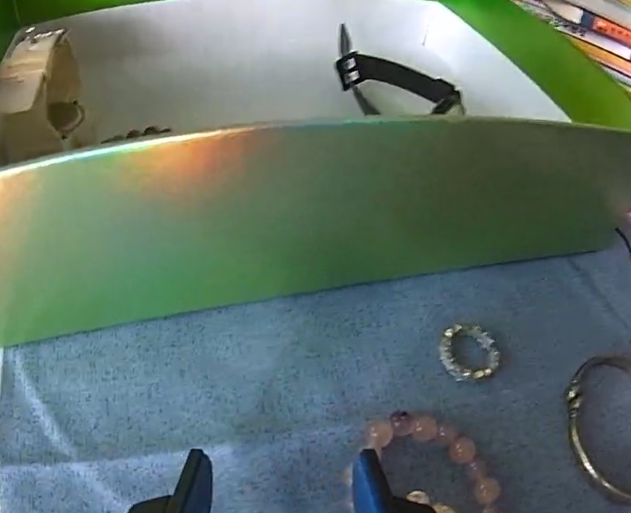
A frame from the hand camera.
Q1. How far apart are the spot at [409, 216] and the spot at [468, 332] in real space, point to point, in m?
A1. 0.049 metres

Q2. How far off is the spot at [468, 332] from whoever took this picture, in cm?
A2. 16.9 centimetres

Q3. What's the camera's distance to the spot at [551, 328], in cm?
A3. 17.9 centimetres

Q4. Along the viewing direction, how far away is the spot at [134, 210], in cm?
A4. 11.8 centimetres

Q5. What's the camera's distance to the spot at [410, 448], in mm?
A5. 140 millimetres

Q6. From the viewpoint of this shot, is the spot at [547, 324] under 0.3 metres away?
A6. Yes

